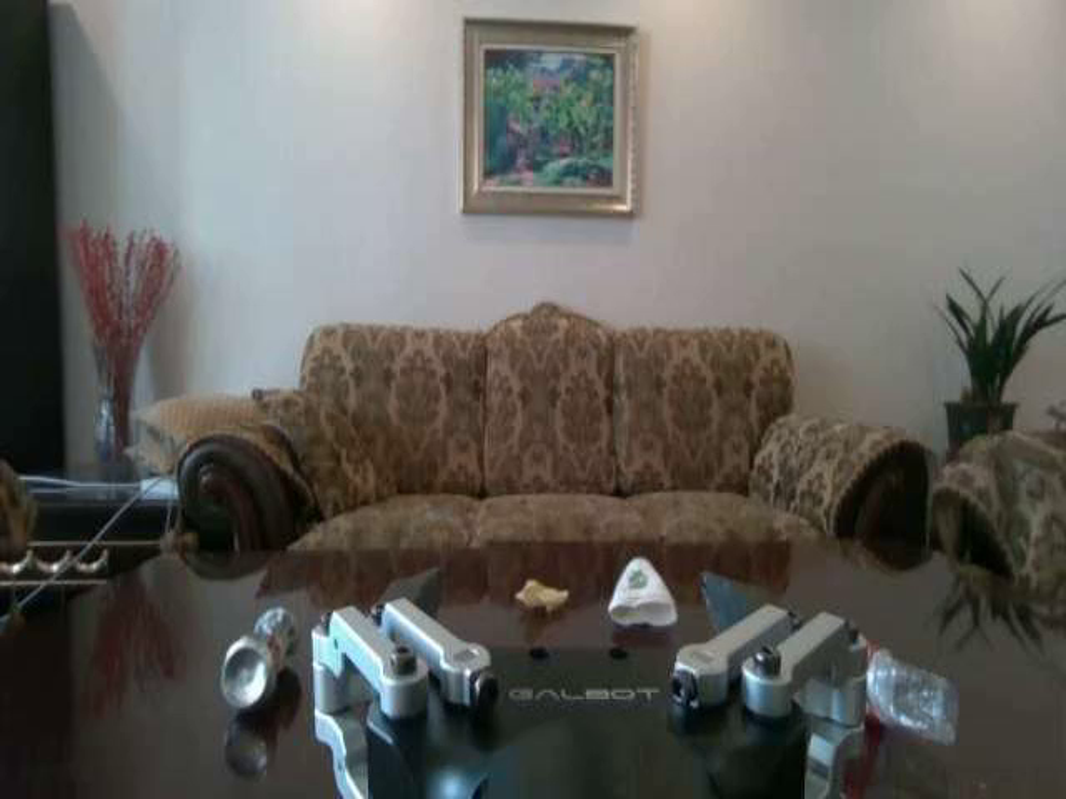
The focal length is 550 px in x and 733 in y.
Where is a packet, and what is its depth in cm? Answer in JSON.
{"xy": [642, 593], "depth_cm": 84.3}
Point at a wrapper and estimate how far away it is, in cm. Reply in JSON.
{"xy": [906, 689], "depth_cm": 57.0}
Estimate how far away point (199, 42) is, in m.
2.476
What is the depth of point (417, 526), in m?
1.641
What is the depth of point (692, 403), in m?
2.230
